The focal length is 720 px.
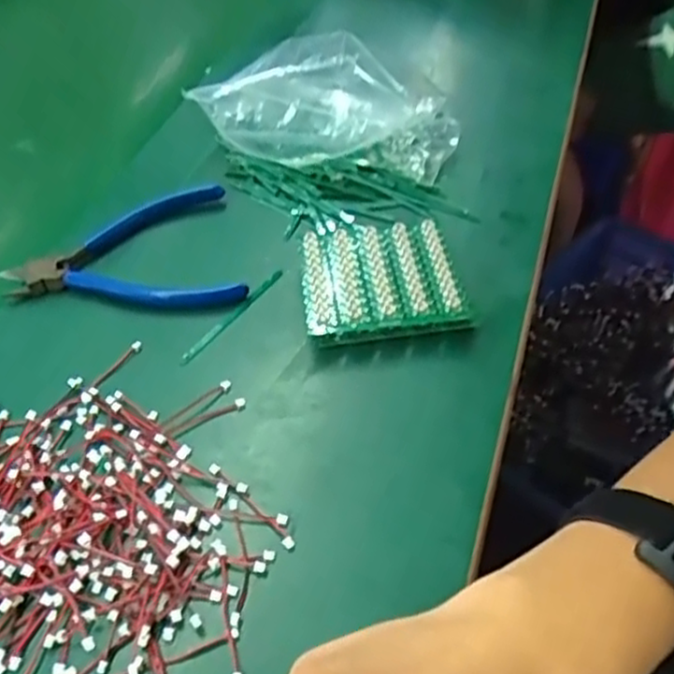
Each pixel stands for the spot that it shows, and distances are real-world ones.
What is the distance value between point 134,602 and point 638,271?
2.919ft

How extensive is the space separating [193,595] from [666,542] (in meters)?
0.187

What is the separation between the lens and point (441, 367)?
39.0cm

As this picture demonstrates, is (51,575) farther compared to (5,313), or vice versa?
(5,313)

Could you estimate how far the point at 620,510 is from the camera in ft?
0.878

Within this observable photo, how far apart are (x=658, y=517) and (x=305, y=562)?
0.146 m

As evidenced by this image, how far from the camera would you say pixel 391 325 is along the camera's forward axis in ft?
1.283

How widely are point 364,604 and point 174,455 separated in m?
0.116

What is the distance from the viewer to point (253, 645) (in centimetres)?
29.1

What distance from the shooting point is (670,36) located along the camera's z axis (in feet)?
3.292

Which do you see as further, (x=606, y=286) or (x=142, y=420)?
(x=606, y=286)

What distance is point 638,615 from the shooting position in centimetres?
23.1

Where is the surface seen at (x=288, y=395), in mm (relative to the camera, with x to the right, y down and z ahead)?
(-25, 31, 379)

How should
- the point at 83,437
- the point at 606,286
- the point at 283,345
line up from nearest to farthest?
the point at 83,437
the point at 283,345
the point at 606,286

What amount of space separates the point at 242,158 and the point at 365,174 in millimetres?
88

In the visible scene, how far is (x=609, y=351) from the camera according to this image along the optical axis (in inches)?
33.78

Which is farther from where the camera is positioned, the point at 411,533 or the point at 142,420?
the point at 142,420

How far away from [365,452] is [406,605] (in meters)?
0.074

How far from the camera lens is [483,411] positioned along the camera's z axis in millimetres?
369

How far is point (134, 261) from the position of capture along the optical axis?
459mm

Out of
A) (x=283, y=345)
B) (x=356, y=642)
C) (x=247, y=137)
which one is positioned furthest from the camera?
(x=247, y=137)

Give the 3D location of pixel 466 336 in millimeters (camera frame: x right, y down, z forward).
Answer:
(71, -1, 394)

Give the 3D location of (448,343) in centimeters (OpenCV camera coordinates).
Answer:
(6.1, 0.4, 39.5)
